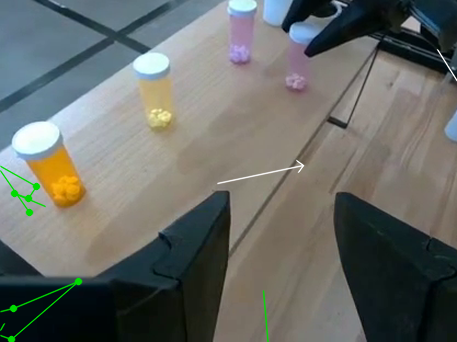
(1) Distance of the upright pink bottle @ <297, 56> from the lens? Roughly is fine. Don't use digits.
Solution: Three hundred fifty-three millimetres
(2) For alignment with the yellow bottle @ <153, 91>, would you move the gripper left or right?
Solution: Left
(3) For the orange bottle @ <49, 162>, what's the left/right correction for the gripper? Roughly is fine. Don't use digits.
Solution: Left by one hundred thirty-five millimetres
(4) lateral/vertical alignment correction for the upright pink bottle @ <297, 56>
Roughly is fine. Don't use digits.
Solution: Right by twenty-nine millimetres, up by twenty millimetres
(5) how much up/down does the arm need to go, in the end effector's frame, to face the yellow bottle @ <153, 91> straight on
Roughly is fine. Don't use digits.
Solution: Up by three millimetres
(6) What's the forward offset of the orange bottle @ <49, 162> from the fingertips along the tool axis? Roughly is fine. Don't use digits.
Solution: Ninety-nine millimetres
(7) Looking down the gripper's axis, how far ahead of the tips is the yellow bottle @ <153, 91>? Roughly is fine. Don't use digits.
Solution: One hundred seventy-three millimetres
